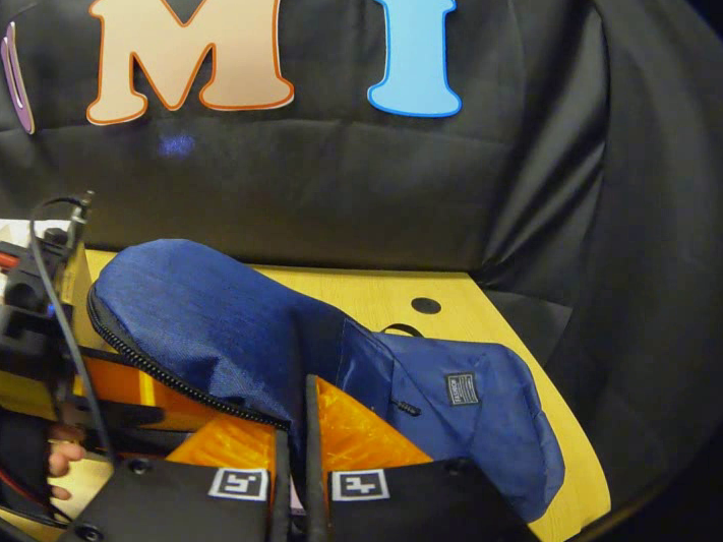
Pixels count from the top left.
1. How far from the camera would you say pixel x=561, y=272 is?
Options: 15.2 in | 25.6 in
25.6 in
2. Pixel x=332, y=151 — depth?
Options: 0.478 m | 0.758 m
0.478 m
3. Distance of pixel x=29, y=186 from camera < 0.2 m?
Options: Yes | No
No
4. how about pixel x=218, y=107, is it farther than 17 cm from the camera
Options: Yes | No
Yes
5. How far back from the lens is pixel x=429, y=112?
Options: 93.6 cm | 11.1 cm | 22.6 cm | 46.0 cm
46.0 cm
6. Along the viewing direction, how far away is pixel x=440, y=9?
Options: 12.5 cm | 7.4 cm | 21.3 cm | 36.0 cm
36.0 cm
